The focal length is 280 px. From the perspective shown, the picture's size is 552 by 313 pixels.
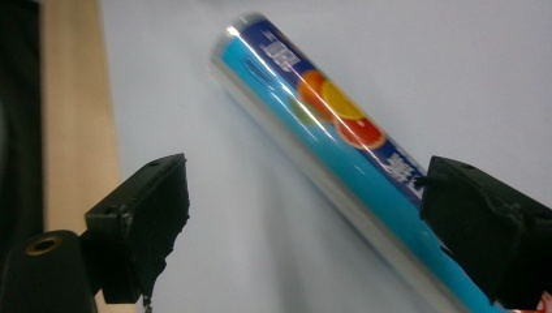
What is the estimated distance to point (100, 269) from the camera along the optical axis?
0.061 meters

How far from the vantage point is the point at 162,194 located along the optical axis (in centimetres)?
7.1

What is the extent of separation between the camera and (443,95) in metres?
0.252

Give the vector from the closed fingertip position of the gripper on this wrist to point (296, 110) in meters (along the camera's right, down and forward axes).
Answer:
(0.004, -0.037, 0.063)

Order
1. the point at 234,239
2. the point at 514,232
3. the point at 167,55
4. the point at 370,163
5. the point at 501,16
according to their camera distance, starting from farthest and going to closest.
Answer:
the point at 501,16
the point at 167,55
the point at 234,239
the point at 370,163
the point at 514,232

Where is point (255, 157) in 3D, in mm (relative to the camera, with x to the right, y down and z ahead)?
(-15, 0, 221)

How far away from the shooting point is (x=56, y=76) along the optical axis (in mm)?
243

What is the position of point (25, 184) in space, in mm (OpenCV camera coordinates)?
(-191, 21, 214)

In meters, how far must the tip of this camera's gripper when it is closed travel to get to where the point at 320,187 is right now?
0.081

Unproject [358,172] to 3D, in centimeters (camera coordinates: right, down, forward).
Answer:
(4.9, 0.9, 16.6)

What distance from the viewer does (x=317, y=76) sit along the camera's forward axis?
0.180m

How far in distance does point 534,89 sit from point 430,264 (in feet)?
0.741

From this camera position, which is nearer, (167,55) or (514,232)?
(514,232)

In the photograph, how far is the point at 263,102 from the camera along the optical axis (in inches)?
7.20

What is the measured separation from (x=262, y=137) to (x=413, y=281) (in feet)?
0.467

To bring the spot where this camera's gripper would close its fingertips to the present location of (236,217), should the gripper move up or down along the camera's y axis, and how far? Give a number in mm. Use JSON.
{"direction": "down", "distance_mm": 36}

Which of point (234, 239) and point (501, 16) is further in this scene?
point (501, 16)

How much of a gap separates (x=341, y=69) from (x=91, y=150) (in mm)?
222

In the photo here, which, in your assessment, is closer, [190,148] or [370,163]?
[370,163]

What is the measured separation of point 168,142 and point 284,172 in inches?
3.65

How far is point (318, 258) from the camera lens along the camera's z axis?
0.670ft

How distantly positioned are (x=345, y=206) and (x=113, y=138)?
17.8 cm

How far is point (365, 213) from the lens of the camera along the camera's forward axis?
0.558 feet

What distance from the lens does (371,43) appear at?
0.261 m

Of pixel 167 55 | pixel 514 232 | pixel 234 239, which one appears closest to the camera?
pixel 514 232

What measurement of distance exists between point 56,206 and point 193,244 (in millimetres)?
113

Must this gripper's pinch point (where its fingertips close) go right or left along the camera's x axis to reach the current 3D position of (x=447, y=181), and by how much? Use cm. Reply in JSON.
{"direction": "right", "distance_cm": 4.1}
